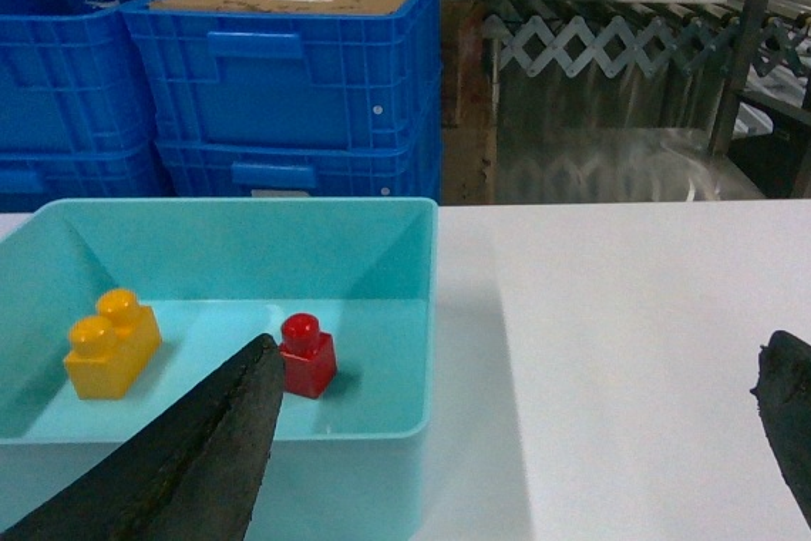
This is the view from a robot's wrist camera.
- How much higher or lower than the tool line is the red block near (x=305, y=355), as seen by the wrist camera, in cm?
- 21.0 centimetres down
- Is the blue box near (x=411, y=285) located at the right of the gripper, in this picture? Answer yes or no.
- No
- How much reach is still needed along the approach axis to get level with the blue box near (x=411, y=285), in cm?
- 32.2 centimetres
- For alignment with the red block near (x=305, y=355), what lateral step should the arm take, in cm?
- 12.1 centimetres left
- So how far away from us is the red block near (x=305, y=355) in this picture, in cm?
- 39.2 centimetres
